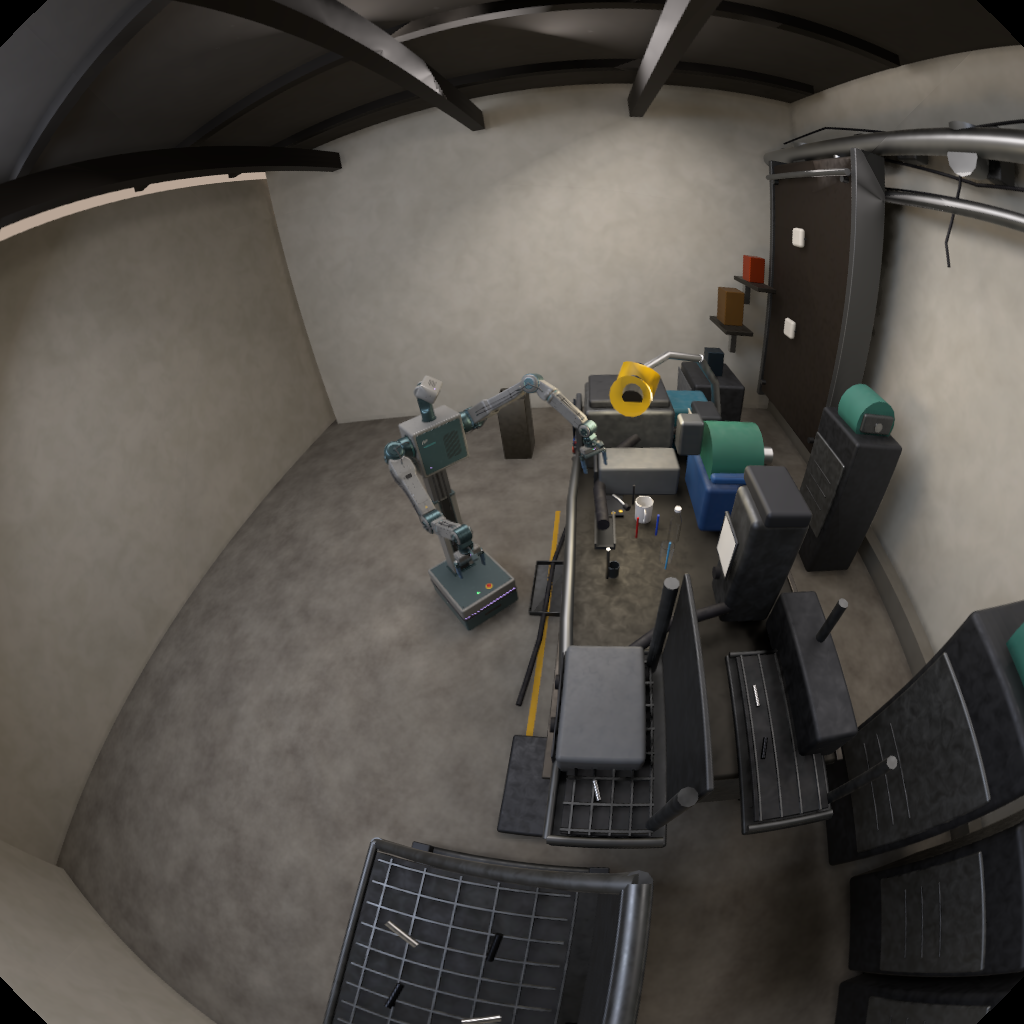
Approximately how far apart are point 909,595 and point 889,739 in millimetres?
1799

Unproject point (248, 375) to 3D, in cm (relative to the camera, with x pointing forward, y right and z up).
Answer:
(424.1, -325.0, 168.4)

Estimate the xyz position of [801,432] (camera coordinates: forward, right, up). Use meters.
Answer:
(3.208, 2.715, 0.746)

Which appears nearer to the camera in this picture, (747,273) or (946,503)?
(946,503)

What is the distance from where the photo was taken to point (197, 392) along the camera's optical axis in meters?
3.486

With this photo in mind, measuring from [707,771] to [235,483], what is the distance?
16.837ft

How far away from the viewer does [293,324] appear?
16.242ft

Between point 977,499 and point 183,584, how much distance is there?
6.681 m

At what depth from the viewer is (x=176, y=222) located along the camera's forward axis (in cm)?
263.1

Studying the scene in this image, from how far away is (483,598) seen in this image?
2.738m

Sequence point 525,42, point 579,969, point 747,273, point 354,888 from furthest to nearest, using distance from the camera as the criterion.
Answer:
point 747,273
point 525,42
point 354,888
point 579,969

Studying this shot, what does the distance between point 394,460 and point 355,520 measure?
229.3 cm

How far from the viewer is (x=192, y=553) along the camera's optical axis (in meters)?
3.511

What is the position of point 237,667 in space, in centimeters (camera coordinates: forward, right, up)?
(273.0, -224.4, -127.1)

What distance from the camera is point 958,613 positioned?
1.537m

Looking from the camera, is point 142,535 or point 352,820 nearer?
point 352,820

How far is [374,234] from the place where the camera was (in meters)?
4.114

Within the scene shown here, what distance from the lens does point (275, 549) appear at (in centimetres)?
384.3

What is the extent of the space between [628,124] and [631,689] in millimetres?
5036

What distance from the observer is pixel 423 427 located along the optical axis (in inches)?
80.08

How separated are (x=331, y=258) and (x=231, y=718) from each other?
5220 millimetres

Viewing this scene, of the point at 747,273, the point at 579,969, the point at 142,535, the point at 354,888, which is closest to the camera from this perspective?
the point at 579,969
